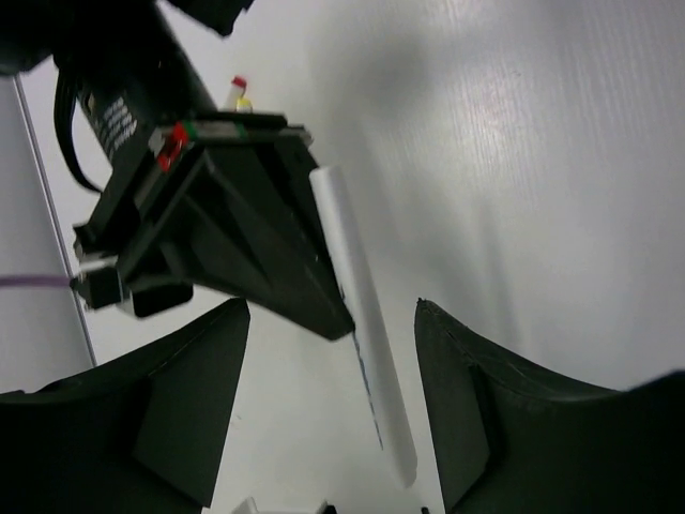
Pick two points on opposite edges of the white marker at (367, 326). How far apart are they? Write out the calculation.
Physical size ≈ 1.0 cm
Edges: (356, 329), (383, 322)
Size in pixels = √((383 − 356)² + (329 − 322)²) = 28 px
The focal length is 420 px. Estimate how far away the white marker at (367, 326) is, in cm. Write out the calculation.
Depth = focal length × physical size / size in pixels = 420 × 1.0 / 28 = 15.0 cm
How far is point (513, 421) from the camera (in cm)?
6.3
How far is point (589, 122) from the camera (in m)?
0.271
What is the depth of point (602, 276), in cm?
28.2
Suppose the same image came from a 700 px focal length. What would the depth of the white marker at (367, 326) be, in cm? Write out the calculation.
Depth = focal length × physical size / size in pixels = 700 × 1.0 / 28 = 25.0 cm
